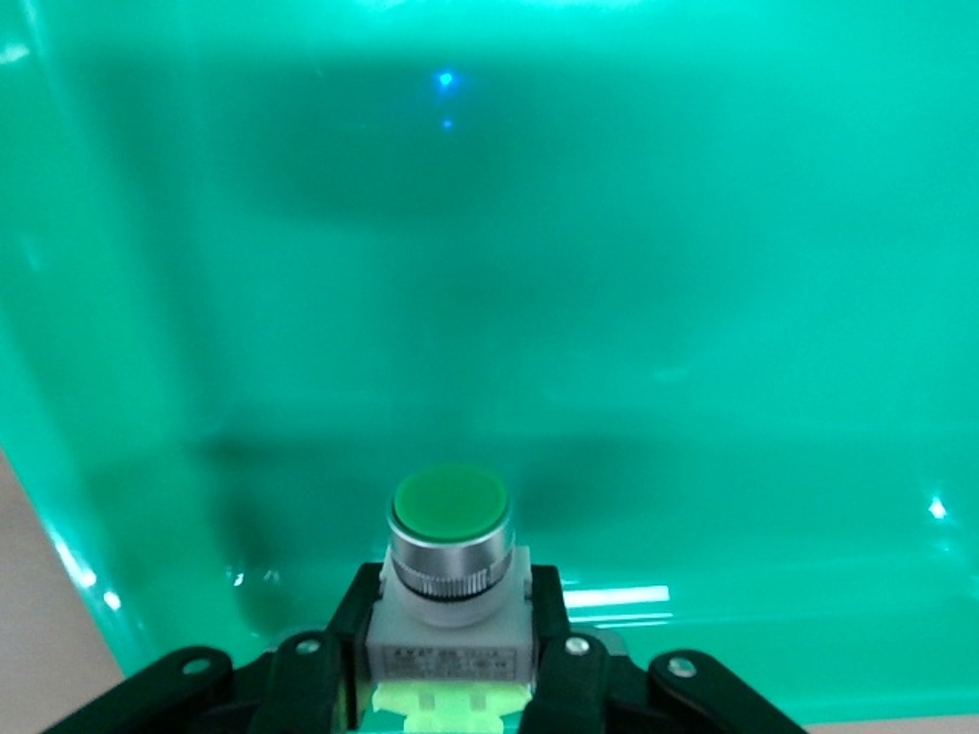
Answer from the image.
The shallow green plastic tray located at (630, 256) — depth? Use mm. 154 millimetres
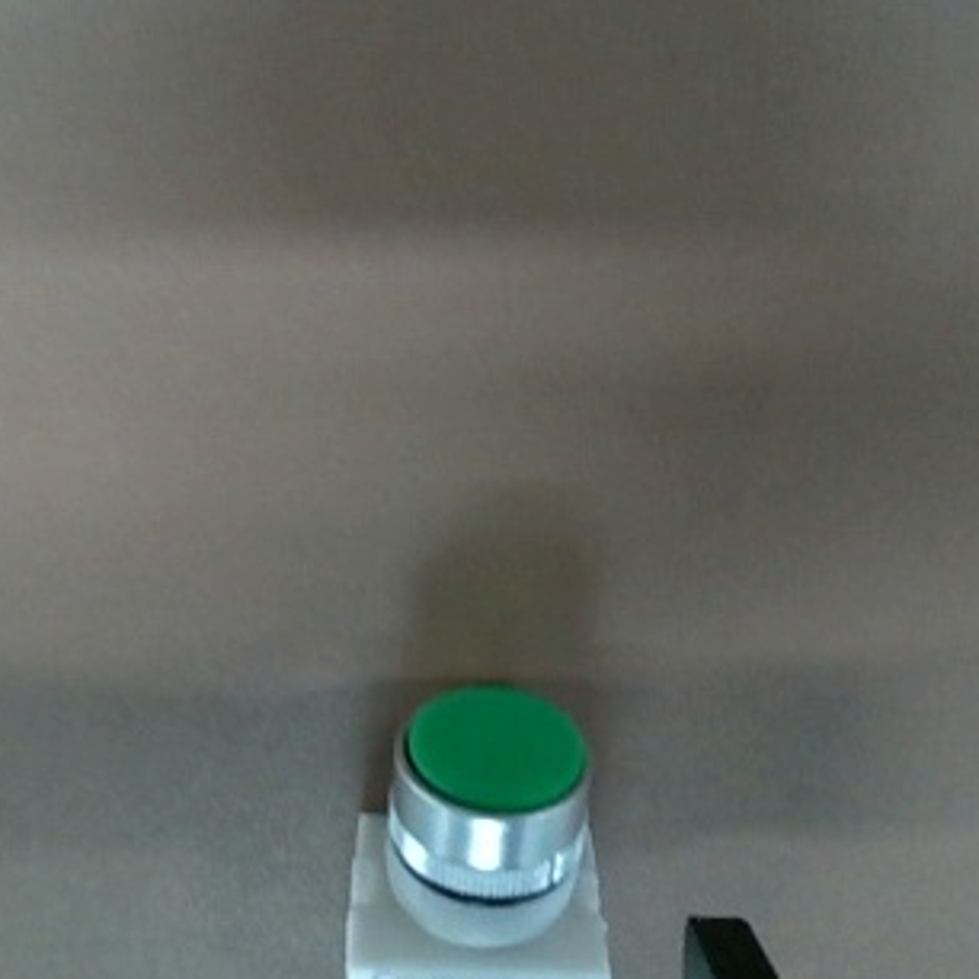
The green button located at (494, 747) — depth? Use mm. 168 millimetres
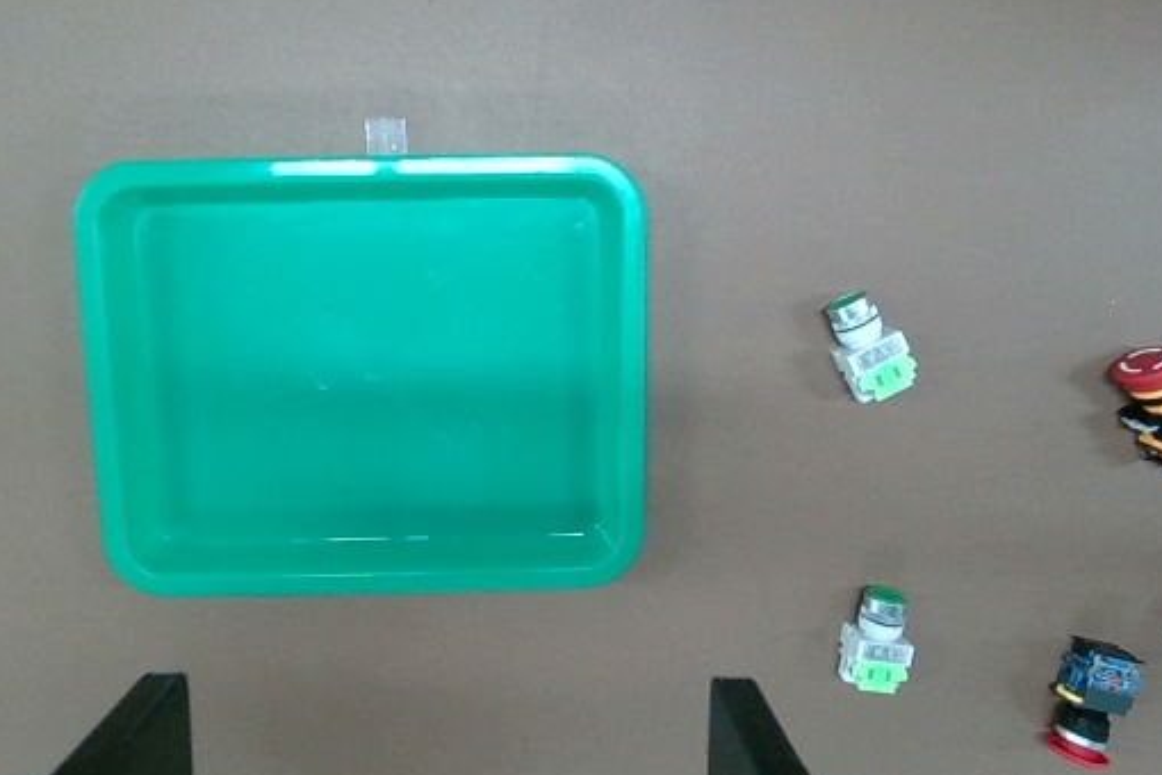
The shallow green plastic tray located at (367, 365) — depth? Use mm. 555 millimetres
